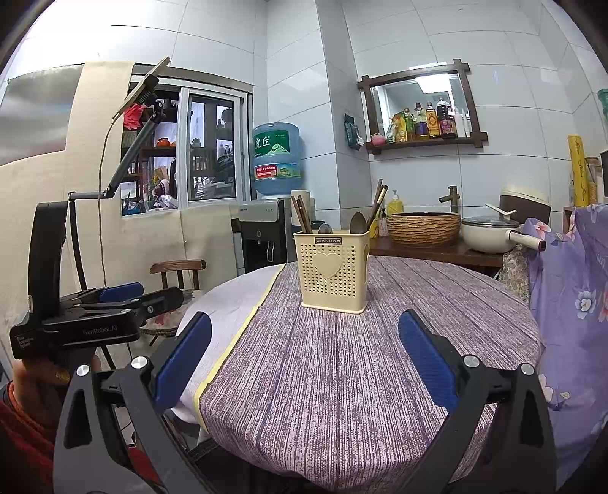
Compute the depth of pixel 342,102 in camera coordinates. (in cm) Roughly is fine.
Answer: ~117 cm.
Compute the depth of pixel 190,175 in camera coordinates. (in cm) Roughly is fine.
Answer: ~111 cm.
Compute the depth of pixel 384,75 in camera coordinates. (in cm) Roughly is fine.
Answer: ~116 cm.
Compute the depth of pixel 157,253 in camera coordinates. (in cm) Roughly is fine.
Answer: ~94 cm.
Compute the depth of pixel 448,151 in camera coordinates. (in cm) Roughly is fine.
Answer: ~108 cm.
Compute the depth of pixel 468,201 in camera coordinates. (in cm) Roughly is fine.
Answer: ~107 cm.
